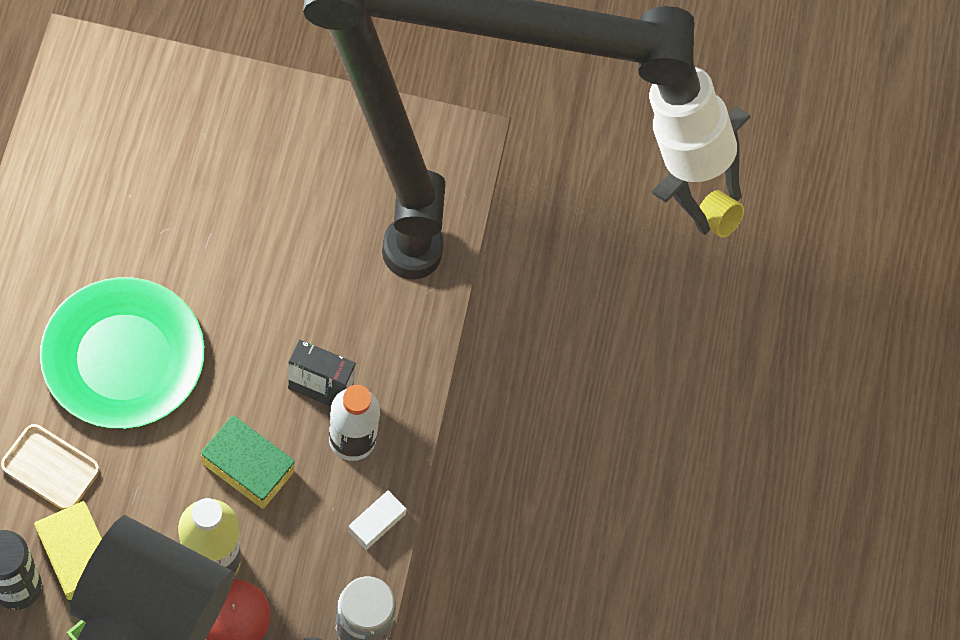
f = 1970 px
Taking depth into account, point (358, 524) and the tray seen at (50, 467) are 0.3 m apart.
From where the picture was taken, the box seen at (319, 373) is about 2.2 m away.
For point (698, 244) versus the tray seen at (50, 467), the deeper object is point (698, 244).
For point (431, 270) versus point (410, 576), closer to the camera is point (431, 270).
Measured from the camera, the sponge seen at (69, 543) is 2.1 m away.
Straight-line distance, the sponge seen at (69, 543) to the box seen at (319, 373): 0.3 m.
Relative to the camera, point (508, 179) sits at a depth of 3.3 m.
